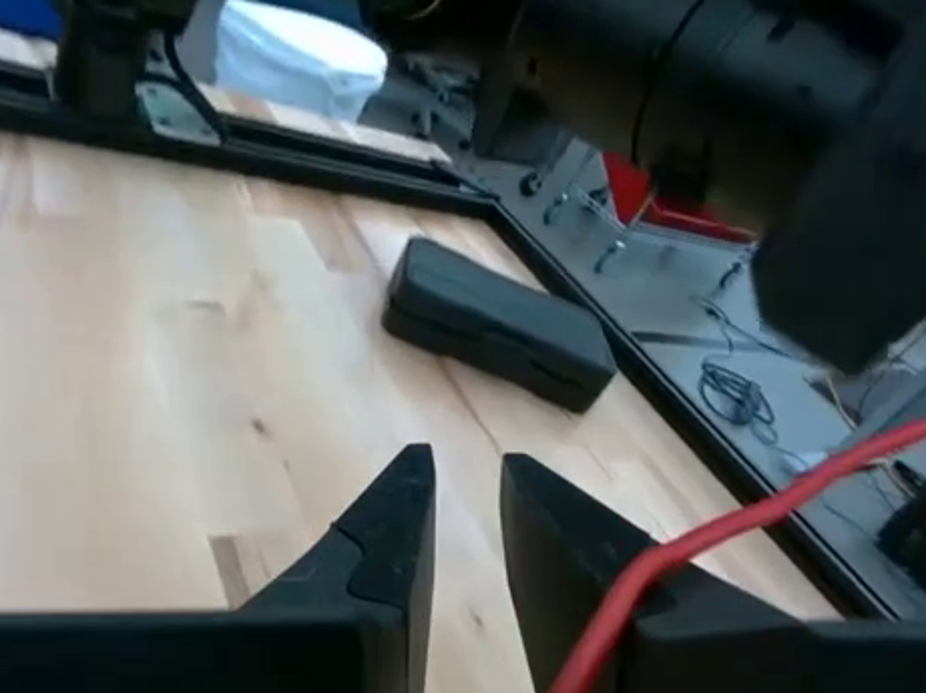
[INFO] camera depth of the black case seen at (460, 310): 412 mm.
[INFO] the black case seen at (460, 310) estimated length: 157 mm.
